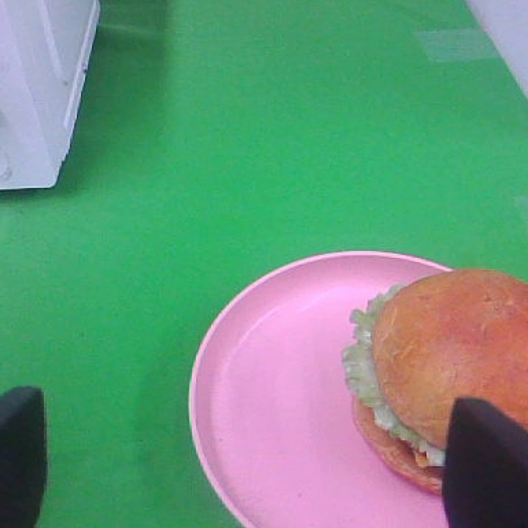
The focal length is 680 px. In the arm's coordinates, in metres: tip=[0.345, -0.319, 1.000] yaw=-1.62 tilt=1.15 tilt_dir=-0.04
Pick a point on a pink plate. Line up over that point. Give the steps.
Pink plate: pixel (279, 424)
Spot straight below the gripper: below the picture
Offset right in the picture ≈ 0.017 m
Offset up in the picture ≈ 0.149 m
Picture right, in the arm's axes = (cos(yaw), sin(yaw)) = (cos(-1.62), sin(-1.62)) = (-0.049, -0.999)
Picture up, in the arm's axes = (-sin(yaw), cos(yaw)) = (0.999, -0.049)
Move = offset right · picture right + offset up · picture up = 0.017 · (-0.049, -0.999) + 0.149 · (0.999, -0.049) = (0.148, -0.024) m
Target = tip + move = (0.345, -0.319) + (0.148, -0.024) = (0.493, -0.343) m
Distance to move = √(0.148² + (-0.024)²) = 0.150 m
Already lined up (within 0.02 m)? 0.150 ≥ 0.02, so no
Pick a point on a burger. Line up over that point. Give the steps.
Burger: pixel (472, 361)
Spot straight below the gripper: below the picture
Offset right in the picture ≈ 0.101 m
Offset up in the picture ≈ 0.124 m
Picture right, in the arm's axes = (cos(yaw), sin(yaw)) = (cos(-1.62), sin(-1.62)) = (-0.049, -0.999)
Picture up, in the arm's axes = (-sin(yaw), cos(yaw)) = (0.999, -0.049)
Move = offset right · picture right + offset up · picture up = 0.101 · (-0.049, -0.999) + 0.124 · (0.999, -0.049) = (0.119, -0.107) m
Target = tip + move = (0.345, -0.319) + (0.119, -0.107) = (0.464, -0.426) m
Distance to move = √(0.119² + (-0.107)²) = 0.160 m
Already lined up (within 0.02 m)? 0.160 ≥ 0.02, so no
